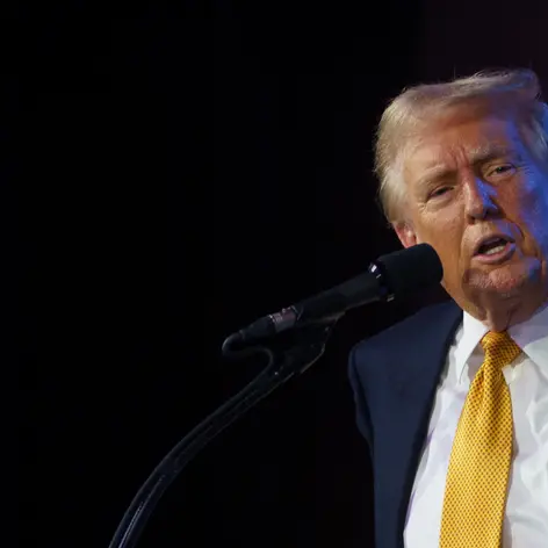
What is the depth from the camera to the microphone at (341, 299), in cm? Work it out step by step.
Edge pixels: (225, 339), (440, 261)
Real size across the line of sight: about 21.6 cm
Size in pixels = sqrt((440 - 225)^2 + (339 - 261)^2) = 229 px
Focal length: about 8410 px
Depth = focal length * real size / size in pixels = 8410 * 21.6 / 229 = 793.3 cm
